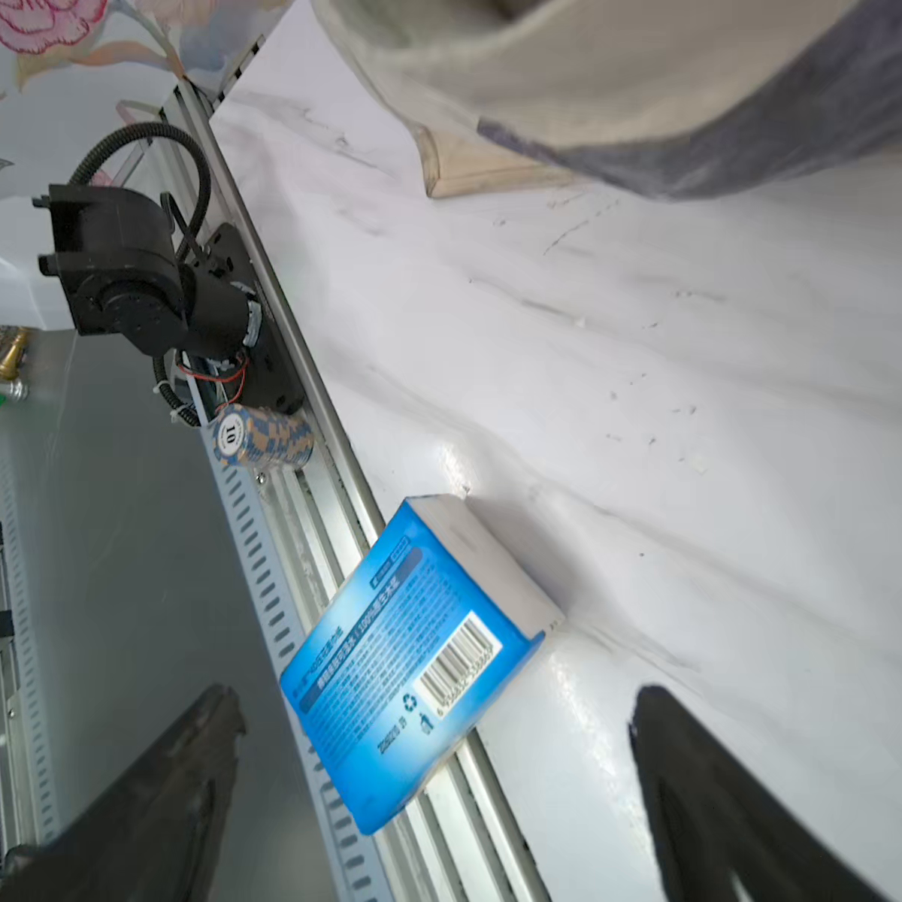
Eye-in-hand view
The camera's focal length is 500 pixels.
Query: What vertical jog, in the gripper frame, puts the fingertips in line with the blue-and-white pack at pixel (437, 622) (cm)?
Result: The gripper should go 9.6 cm down.
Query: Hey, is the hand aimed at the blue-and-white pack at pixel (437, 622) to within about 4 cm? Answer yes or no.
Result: No.
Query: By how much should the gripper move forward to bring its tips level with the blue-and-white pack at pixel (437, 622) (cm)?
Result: 11.7 cm in the pointing direction.
